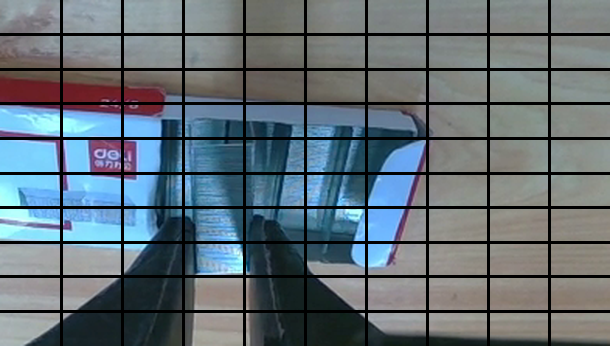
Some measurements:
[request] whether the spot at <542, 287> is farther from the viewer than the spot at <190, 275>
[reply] Yes.
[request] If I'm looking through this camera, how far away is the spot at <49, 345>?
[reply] 7.7 cm.
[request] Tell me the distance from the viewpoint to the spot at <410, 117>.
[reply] 14.5 cm.
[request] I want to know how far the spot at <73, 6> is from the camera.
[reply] 12.7 cm.
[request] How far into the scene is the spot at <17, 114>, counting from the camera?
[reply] 12.9 cm.
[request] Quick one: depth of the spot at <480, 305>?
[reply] 18.7 cm.
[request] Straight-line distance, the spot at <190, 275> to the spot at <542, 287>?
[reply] 9.9 cm.
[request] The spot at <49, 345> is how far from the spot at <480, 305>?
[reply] 13.5 cm.
